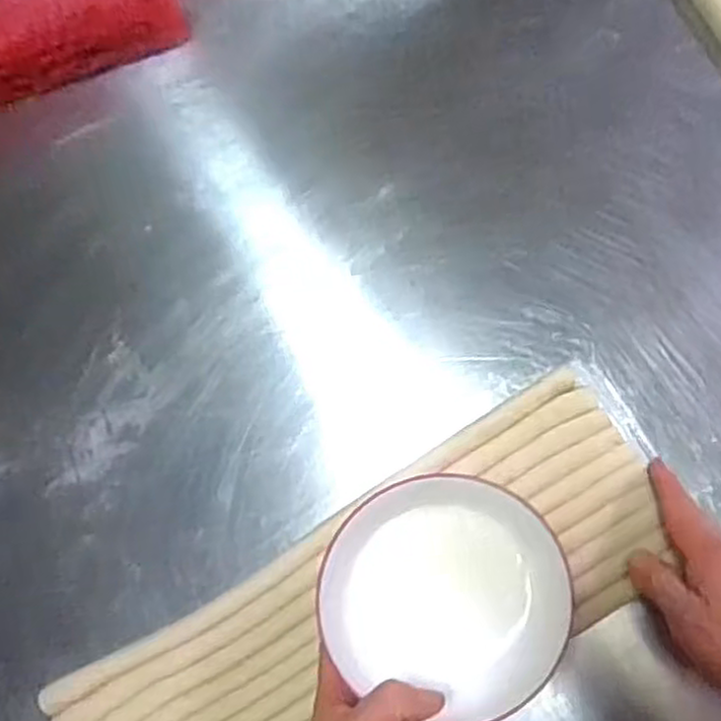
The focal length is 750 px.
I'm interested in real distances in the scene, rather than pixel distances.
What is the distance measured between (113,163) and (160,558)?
30.4 centimetres

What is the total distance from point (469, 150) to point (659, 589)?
362 millimetres

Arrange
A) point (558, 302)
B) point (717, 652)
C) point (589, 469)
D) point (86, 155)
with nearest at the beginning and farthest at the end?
point (717, 652) → point (589, 469) → point (558, 302) → point (86, 155)

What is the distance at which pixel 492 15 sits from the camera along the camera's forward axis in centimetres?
62.8

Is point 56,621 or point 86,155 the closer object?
point 56,621

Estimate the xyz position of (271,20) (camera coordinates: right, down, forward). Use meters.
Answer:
(-0.064, -0.263, 0.652)

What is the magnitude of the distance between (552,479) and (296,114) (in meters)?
0.345

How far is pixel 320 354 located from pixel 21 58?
325 mm

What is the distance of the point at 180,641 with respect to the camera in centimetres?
53.0

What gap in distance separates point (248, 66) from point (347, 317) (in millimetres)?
218

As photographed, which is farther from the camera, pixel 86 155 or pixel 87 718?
pixel 86 155

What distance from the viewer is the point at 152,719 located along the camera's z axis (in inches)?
19.99

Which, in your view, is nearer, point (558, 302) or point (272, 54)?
point (558, 302)

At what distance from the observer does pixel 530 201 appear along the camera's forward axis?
0.586m

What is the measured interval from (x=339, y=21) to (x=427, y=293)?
234mm

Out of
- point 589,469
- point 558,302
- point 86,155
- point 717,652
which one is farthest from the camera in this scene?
point 86,155

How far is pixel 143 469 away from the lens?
57.2cm

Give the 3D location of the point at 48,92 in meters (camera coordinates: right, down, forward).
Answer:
(-0.233, -0.199, 0.650)

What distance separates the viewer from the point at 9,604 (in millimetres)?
570

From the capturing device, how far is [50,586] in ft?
1.864

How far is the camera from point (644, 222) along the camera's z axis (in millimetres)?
560

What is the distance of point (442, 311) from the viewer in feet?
1.882

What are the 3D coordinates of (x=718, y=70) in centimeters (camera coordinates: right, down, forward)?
(27.6, -21.9, 58.0)
